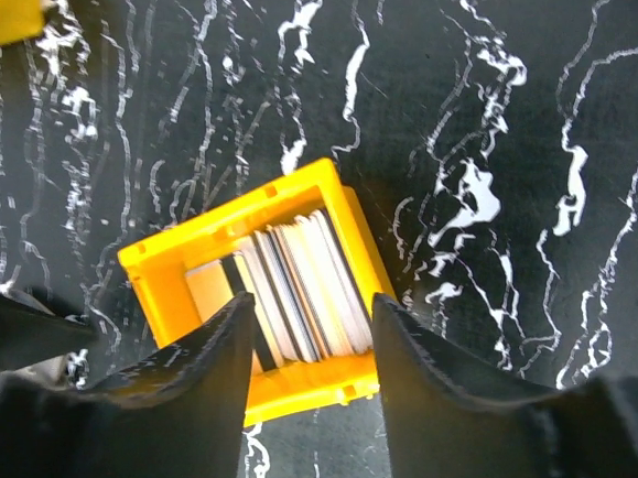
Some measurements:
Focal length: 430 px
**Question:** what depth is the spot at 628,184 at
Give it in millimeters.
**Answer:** 244 millimeters

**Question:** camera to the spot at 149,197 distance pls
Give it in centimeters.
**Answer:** 33.7 centimeters

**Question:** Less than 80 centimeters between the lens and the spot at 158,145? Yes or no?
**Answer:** Yes

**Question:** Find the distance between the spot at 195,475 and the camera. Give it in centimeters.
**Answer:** 7.7 centimeters

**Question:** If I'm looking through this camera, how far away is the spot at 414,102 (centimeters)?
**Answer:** 27.5 centimeters

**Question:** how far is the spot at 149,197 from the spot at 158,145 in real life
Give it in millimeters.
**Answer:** 41 millimeters

